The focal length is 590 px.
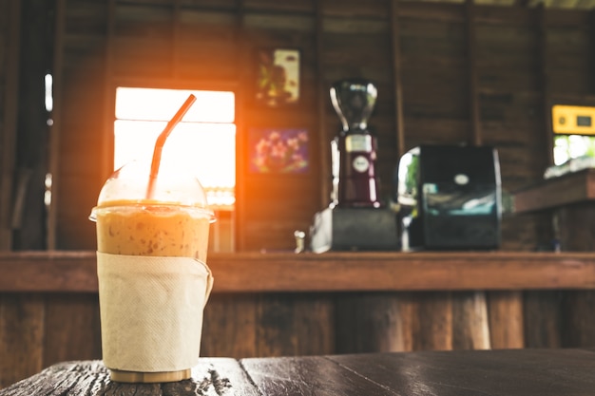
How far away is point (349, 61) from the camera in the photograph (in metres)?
5.64

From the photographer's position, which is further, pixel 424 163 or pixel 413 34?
pixel 413 34

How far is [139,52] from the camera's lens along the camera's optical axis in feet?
17.5

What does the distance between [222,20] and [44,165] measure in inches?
82.1

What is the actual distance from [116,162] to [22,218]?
887mm

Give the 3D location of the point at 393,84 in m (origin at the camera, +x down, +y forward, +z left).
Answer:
(-1.09, 5.60, -0.91)

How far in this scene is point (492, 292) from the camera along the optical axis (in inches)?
83.4

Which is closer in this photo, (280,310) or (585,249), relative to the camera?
(280,310)

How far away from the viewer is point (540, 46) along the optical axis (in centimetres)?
593

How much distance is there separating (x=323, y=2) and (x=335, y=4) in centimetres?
12

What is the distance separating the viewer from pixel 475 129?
5.62m

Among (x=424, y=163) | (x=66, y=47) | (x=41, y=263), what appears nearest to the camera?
(x=41, y=263)

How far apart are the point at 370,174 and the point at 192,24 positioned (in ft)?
12.4

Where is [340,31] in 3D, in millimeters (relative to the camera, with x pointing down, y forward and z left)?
(-1610, 5680, -419)

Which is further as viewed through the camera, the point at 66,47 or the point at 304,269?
the point at 66,47

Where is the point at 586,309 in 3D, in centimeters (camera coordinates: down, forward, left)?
(41, 214, -106)

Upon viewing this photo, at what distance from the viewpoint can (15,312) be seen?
1.86m

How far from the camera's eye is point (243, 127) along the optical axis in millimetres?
5355

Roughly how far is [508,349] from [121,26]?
506cm

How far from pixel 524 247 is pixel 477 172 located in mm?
3553

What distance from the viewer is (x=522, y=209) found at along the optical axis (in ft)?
10.7

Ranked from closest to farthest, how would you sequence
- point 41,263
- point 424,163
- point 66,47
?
point 41,263, point 424,163, point 66,47

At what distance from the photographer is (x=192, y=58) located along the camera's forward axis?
213 inches
